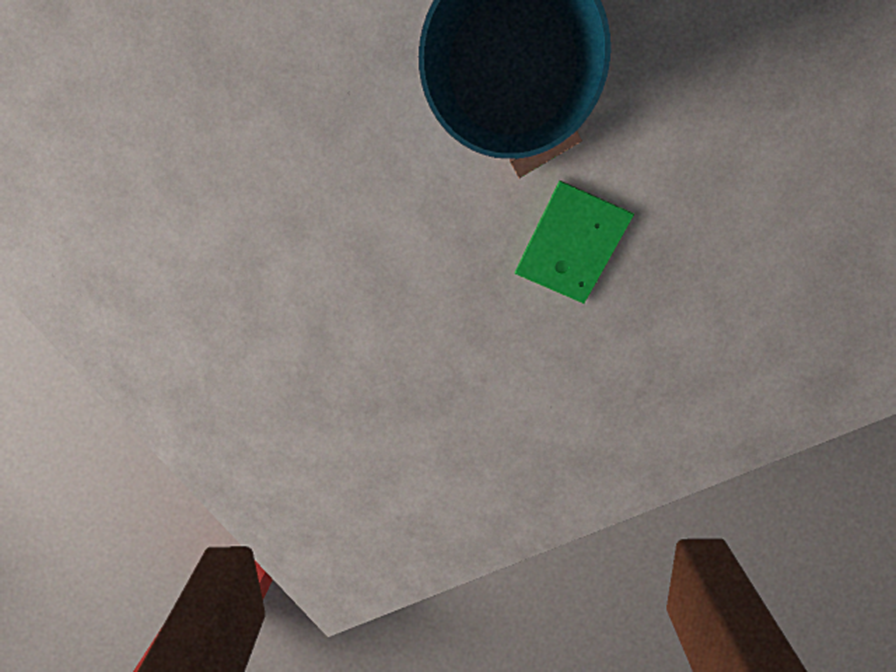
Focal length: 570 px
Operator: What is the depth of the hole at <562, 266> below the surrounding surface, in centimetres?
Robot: about 0.3 cm
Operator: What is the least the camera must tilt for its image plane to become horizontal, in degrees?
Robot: about 24°
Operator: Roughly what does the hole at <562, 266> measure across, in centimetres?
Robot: about 1.4 cm
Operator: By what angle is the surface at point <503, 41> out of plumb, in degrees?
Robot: about 90°
